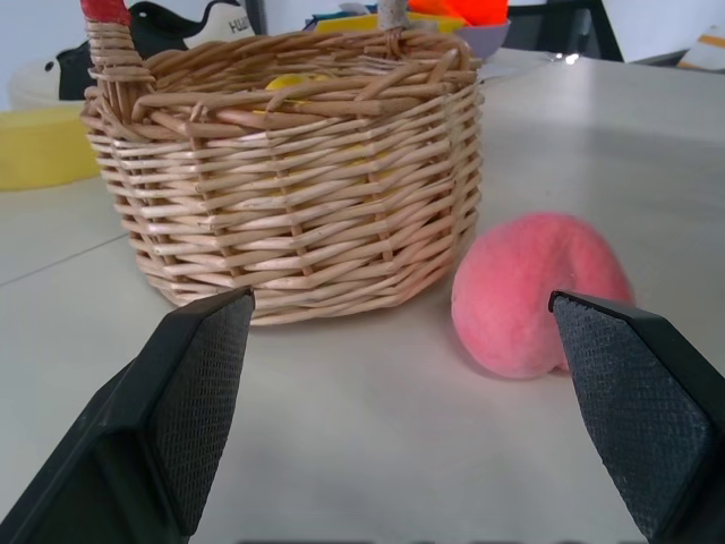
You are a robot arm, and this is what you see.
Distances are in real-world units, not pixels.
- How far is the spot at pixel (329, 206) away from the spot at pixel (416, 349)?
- Somewhere around 7.7 cm.
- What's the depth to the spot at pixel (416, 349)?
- Depth: 20.6 cm.
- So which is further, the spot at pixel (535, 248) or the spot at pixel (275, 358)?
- Farther: the spot at pixel (275, 358)
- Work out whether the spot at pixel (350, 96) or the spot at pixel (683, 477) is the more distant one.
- The spot at pixel (350, 96).
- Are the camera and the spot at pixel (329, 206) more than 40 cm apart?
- No.
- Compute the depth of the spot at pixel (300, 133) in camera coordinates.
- 16.1 cm.
